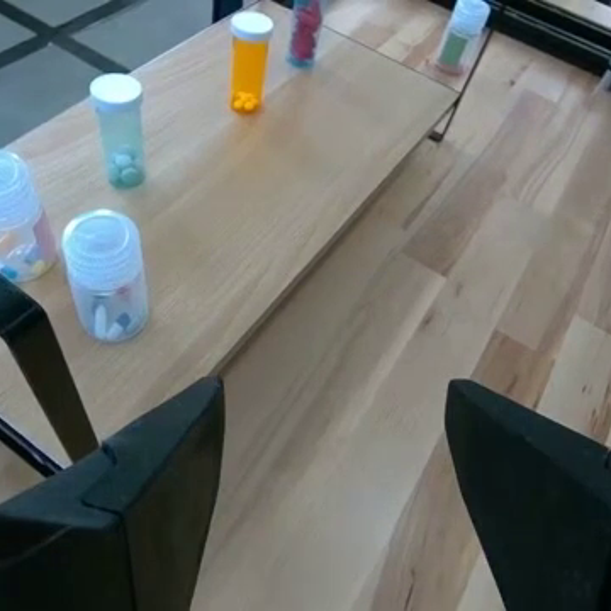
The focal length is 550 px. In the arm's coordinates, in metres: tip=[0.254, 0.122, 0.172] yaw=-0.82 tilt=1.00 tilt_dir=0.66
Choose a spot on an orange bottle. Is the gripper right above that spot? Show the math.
Orange bottle: at (252, 26)
Where the gripper would land: (263, 585)
Gap right in the picture: about -0.027 m
Gap up in the picture: about 0.299 m
Picture right, in the arm's axes = (cos(yaw), sin(yaw)) = (cos(-0.82), sin(-0.82)) = (0.682, -0.731)
Picture up, in the arm's axes = (-sin(yaw), cos(yaw)) = (0.731, 0.682)
Move = gap right * picture right + gap up * picture up = -0.027 * (0.682, -0.731) + 0.299 * (0.731, 0.682) = (0.200, 0.224) m
Goal = tip + move = (0.254, 0.122) + (0.200, 0.224) = (0.454, 0.346) m
Distance to move = sqrt(0.200^2 + 0.224^2) = 0.300 m
Lined up (within 0.02 m)? 0.300 >= 0.02, so no
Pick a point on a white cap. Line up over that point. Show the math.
White cap: at (116, 87)
Where the gripper would land: (263, 585)
Gap right in the picture: about -0.094 m
Gap up in the picture: about 0.213 m
Picture right, in the arm's axes = (cos(yaw), sin(yaw)) = (cos(-0.82), sin(-0.82)) = (0.682, -0.731)
Picture up, in the arm's axes = (-sin(yaw), cos(yaw)) = (0.731, 0.682)
Move = gap right * picture right + gap up * picture up = -0.094 * (0.682, -0.731) + 0.213 * (0.731, 0.682) = (0.092, 0.214) m
Goal = tip + move = (0.254, 0.122) + (0.092, 0.214) = (0.346, 0.336) m
Distance to move = sqrt(0.092^2 + 0.214^2) = 0.233 m
Lined up before moving (within 0.02 m)? 0.233 >= 0.02, so no
